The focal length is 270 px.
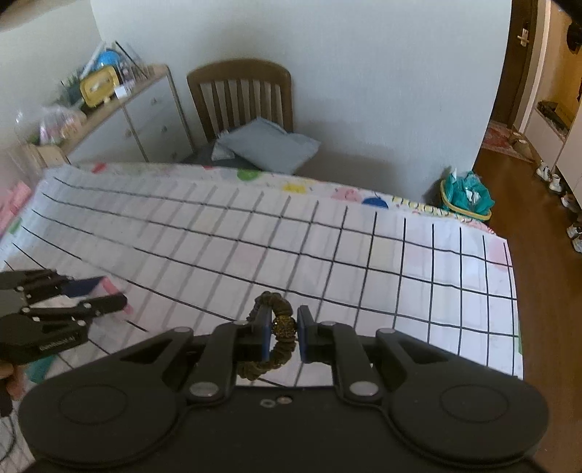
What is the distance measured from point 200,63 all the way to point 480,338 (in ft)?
3.877

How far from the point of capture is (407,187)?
3.635 ft

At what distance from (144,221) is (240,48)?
31.91 inches

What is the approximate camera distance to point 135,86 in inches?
31.33

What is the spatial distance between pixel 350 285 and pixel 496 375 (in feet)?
0.742

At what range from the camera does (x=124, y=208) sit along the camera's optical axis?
0.390 m

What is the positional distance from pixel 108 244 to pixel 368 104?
931 mm

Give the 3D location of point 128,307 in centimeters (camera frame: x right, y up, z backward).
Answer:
(-18.9, -7.2, -28.3)

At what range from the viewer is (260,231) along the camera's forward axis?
33.0 cm

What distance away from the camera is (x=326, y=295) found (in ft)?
0.894

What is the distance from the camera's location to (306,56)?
0.771 m

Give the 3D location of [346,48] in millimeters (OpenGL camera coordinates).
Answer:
(205, 671, -711)

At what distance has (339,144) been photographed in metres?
1.041

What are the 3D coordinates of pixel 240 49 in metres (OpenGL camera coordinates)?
(-0.162, 0.729, -0.788)

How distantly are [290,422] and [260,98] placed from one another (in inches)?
39.42

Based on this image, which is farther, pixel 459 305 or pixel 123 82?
pixel 123 82

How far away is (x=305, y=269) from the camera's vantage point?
29.3 centimetres

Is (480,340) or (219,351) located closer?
(219,351)

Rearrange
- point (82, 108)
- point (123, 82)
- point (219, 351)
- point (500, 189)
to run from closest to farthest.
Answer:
1. point (219, 351)
2. point (82, 108)
3. point (123, 82)
4. point (500, 189)

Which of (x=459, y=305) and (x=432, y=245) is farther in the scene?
(x=432, y=245)

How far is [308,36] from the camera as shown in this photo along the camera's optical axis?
708 mm

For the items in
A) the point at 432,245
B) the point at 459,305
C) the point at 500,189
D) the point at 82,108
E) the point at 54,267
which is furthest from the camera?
the point at 500,189

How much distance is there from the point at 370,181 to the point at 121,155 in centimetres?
102.3
